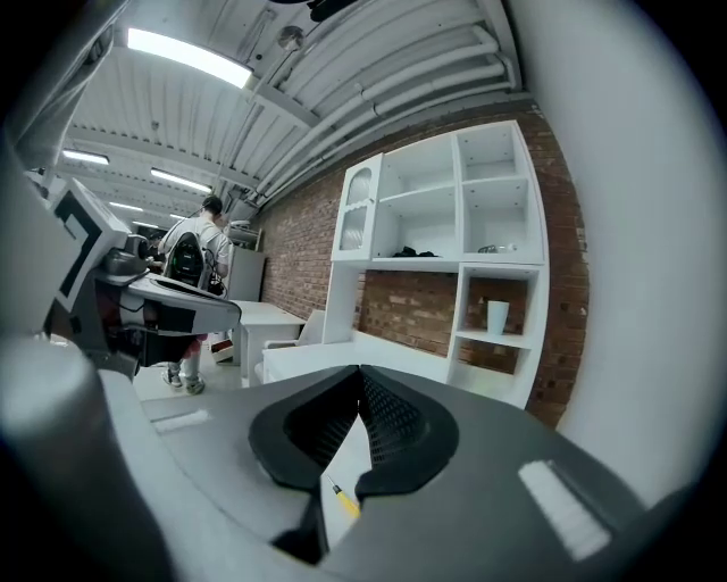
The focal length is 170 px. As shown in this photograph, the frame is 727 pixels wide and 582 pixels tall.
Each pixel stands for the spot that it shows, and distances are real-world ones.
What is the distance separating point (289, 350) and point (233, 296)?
2356 millimetres

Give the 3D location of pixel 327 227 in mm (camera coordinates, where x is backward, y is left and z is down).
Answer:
(-1729, 357, -603)

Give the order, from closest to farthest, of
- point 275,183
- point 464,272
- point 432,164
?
point 464,272 < point 432,164 < point 275,183

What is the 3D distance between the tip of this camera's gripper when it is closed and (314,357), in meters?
0.799

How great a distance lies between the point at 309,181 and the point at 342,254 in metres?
1.958

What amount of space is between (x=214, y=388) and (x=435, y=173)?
260.3 cm

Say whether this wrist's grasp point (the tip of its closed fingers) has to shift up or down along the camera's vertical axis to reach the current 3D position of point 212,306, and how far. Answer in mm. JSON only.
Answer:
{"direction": "up", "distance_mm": 35}

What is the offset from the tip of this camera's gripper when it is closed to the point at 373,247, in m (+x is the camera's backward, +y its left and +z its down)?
(-0.756, -0.064, -0.249)

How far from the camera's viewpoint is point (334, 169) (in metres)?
1.855

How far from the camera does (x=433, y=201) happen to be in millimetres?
776

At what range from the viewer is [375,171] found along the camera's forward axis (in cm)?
90.4

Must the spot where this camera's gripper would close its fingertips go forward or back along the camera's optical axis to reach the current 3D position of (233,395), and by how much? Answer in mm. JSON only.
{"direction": "back", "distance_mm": 51}

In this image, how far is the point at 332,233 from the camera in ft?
5.447

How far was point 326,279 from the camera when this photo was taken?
1.616 meters

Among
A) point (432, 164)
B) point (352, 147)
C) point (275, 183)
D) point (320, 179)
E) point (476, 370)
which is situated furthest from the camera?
point (275, 183)

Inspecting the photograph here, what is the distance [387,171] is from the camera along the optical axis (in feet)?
3.060

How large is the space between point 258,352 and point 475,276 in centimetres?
161.7

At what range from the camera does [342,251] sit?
98.8 cm

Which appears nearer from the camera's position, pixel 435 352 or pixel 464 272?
pixel 464 272

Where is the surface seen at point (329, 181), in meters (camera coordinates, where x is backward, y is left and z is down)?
(-1.870, 0.384, -1.254)

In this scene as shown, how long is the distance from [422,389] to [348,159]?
221.7 cm

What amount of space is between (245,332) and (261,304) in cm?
93.1

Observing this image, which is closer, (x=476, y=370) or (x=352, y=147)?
(x=476, y=370)

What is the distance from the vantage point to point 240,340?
6.008ft

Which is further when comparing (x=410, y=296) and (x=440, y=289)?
(x=410, y=296)

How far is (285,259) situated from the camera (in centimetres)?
229.4

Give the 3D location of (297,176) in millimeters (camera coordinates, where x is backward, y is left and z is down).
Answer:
(-2211, 958, -1608)
